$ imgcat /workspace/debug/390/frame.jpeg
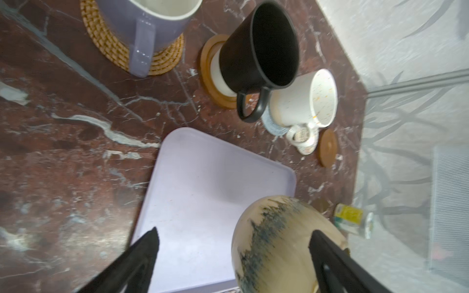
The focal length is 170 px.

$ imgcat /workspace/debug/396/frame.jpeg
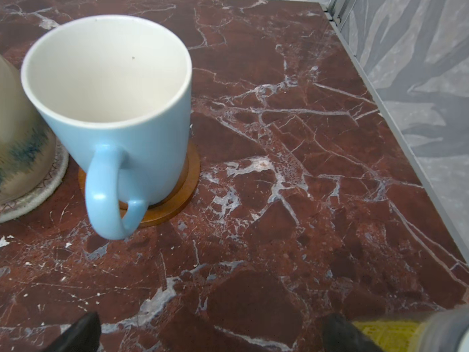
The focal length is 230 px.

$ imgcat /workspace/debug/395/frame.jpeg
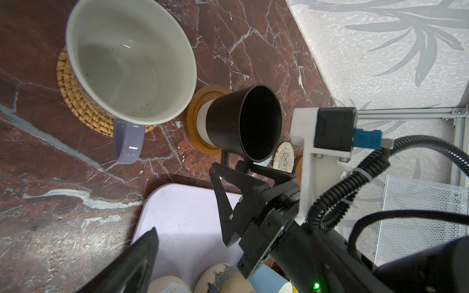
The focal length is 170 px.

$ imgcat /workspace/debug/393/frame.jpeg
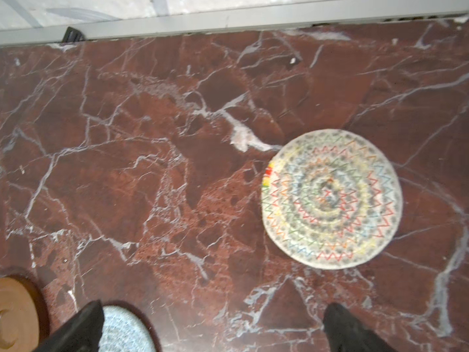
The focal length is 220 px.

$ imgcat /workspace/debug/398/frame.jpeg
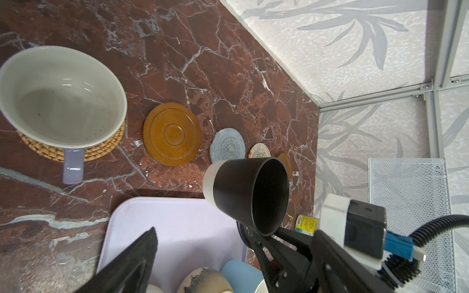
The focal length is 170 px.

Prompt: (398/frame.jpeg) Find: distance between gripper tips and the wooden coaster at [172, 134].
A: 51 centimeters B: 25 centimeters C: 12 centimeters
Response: B

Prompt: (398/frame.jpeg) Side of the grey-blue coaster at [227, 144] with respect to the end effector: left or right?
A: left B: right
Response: A

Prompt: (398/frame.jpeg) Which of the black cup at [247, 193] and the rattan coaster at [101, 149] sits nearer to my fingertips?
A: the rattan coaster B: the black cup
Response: B

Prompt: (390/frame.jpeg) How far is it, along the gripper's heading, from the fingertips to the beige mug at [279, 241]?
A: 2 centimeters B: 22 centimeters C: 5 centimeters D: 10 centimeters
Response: A

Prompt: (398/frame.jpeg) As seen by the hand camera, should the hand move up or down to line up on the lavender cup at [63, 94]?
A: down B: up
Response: B

